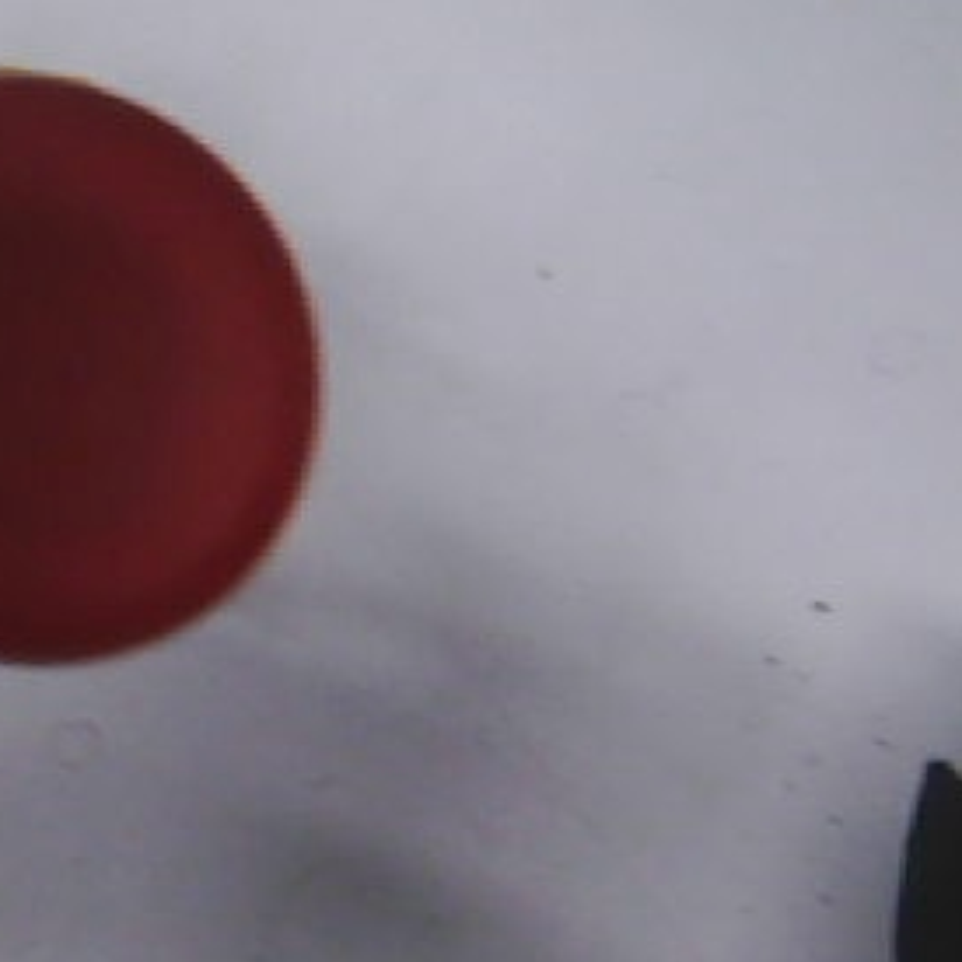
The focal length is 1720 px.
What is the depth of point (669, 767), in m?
0.198
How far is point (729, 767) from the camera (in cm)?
19.9
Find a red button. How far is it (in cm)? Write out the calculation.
Position in the image: (26, 369)
Endpoints: (26, 75), (26, 662)
Apparent size = 662 - 75 = 587 px
True size ≈ 3.8 cm
Depth = focal length · true size / apparent size = 1720 · 3.8 / 587 = 11.1 cm
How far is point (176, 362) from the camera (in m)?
0.111
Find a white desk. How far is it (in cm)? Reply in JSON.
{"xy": [767, 187], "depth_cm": 19.3}
